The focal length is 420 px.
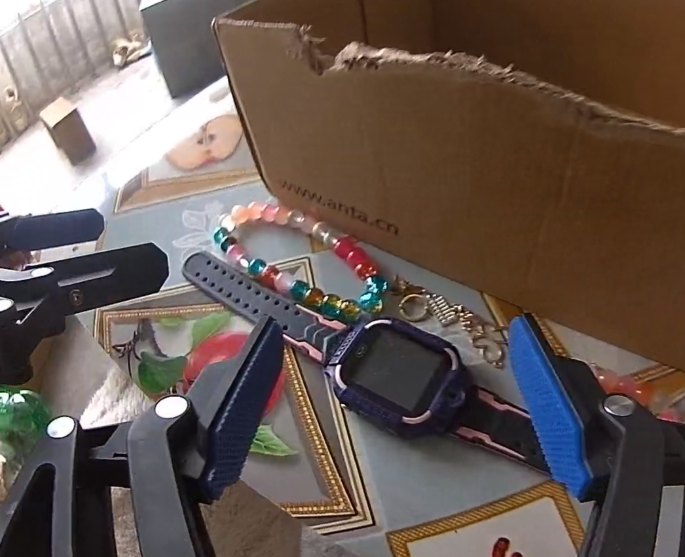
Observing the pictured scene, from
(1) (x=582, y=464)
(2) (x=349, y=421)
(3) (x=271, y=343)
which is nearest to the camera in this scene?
(1) (x=582, y=464)

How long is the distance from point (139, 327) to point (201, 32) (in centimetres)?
139.8

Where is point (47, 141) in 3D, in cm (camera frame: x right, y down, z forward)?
(-133.9, -53.2, 144.8)

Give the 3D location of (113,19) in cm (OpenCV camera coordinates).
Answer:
(-136.1, -135.8, 175.5)

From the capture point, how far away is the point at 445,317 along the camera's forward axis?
19.0cm

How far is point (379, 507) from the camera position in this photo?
14.5 centimetres

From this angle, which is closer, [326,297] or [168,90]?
[326,297]

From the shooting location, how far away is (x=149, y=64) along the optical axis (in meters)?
1.73

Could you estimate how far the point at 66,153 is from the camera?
1.20m

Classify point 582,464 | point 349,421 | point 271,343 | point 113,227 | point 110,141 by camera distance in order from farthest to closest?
point 110,141 → point 113,227 → point 349,421 → point 271,343 → point 582,464

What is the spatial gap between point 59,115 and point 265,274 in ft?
4.75

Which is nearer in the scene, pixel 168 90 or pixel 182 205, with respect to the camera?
pixel 182 205

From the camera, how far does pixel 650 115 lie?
0.760 ft

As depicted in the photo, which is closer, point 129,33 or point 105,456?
point 105,456

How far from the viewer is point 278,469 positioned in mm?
163

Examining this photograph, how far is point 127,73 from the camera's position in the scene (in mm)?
1723

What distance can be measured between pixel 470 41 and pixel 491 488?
30.2cm

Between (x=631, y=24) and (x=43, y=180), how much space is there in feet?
5.65

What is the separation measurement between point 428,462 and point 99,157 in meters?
1.50

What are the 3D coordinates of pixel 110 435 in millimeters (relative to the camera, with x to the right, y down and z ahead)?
(-53, 37, 79)

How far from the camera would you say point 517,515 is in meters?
0.13

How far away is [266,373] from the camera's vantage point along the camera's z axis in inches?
4.01

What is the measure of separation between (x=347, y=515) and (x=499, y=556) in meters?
0.06
